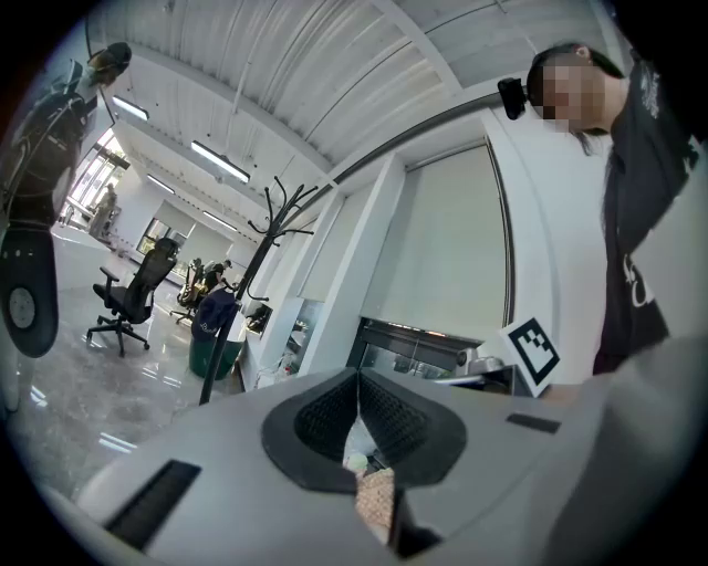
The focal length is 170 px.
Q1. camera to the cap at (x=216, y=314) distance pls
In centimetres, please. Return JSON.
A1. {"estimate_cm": 58.7}

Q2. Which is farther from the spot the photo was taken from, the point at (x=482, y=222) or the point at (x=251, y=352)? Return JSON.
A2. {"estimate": "point at (x=251, y=352)"}

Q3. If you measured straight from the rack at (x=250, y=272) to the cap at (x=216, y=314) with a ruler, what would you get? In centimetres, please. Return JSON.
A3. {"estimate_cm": 27.3}

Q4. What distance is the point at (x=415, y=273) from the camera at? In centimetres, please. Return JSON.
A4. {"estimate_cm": 89.9}

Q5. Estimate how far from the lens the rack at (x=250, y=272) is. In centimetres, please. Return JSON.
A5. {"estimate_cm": 77.5}

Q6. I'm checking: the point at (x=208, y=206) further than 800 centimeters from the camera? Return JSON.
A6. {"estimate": false}

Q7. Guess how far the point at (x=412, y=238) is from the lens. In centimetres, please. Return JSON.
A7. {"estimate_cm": 102.6}

